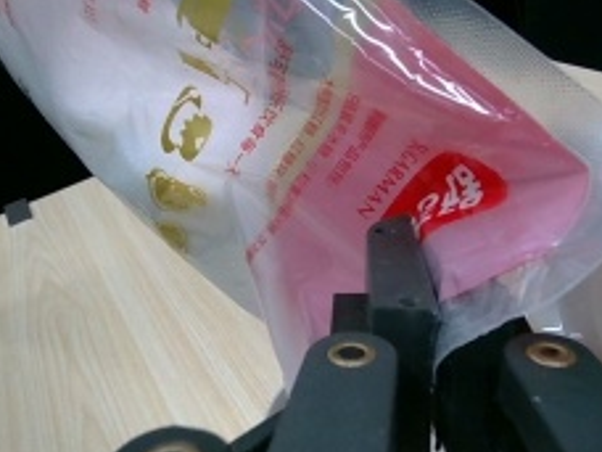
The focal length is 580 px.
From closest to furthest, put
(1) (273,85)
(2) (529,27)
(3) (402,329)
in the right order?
(3) (402,329) < (1) (273,85) < (2) (529,27)

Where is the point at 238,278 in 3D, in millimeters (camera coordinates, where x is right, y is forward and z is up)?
(-17, 167, -15)

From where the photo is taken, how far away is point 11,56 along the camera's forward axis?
0.586 ft

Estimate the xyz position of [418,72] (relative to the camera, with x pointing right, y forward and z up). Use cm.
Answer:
(2.1, 10.1, 2.7)

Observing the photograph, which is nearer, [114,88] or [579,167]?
[579,167]

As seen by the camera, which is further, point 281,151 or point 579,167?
point 281,151

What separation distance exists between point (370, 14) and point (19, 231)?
50.0 centimetres

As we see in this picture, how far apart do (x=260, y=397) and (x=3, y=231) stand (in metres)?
0.34

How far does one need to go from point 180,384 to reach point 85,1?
0.23 metres

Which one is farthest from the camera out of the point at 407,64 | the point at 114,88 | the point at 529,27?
the point at 529,27

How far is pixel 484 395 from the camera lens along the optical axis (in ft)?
0.25

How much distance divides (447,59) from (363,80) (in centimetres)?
1.8

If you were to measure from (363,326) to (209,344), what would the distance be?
0.28 metres

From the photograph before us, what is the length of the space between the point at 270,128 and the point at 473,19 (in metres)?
0.06

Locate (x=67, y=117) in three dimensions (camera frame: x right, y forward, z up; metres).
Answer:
(-0.068, 0.177, 0.032)

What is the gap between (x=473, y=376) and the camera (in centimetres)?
7.6

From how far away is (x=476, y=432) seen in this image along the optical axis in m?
0.08

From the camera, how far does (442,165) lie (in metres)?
0.10

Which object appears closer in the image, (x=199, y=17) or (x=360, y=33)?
(x=360, y=33)

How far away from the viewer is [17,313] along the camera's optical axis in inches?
16.95

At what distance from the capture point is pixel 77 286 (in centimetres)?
43.9

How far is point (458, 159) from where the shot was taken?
100mm

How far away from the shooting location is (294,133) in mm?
133
